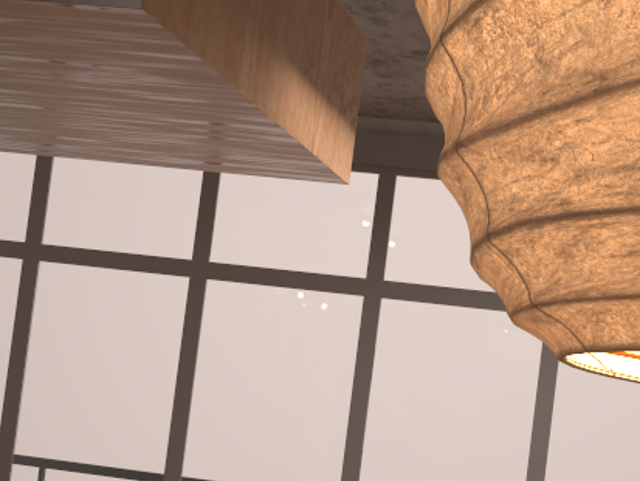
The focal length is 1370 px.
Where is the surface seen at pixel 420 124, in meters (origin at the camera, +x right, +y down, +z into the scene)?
(0.57, -0.64, 7.71)

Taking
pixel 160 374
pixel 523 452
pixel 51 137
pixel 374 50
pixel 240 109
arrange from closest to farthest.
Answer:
pixel 240 109 → pixel 51 137 → pixel 374 50 → pixel 523 452 → pixel 160 374

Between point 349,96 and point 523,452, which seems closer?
point 349,96

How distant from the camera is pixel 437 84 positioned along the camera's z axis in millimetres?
363

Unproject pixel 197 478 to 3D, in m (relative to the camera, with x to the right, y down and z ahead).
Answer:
(-0.69, 1.34, 7.71)

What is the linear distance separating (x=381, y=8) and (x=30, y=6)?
8.15ft

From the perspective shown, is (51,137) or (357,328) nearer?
(51,137)

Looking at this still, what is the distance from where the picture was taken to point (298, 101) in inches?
182

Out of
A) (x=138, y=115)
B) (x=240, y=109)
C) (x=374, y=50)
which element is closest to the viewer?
(x=240, y=109)

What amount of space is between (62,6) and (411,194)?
439 centimetres

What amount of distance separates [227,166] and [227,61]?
1.46 m

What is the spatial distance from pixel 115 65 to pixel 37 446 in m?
4.48

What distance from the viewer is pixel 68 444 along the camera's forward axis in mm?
7927

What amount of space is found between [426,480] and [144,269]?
2.02 meters

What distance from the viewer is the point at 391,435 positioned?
7473mm

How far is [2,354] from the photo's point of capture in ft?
26.6

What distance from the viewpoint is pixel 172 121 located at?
463cm

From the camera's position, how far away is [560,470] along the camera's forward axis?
7.22 metres

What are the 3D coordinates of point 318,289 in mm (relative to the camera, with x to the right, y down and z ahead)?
(-7, 276, 7694)

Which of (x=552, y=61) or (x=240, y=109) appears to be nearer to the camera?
(x=552, y=61)

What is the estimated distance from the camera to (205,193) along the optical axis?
313 inches

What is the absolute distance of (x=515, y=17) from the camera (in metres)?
0.30

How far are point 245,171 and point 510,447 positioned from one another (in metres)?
2.68
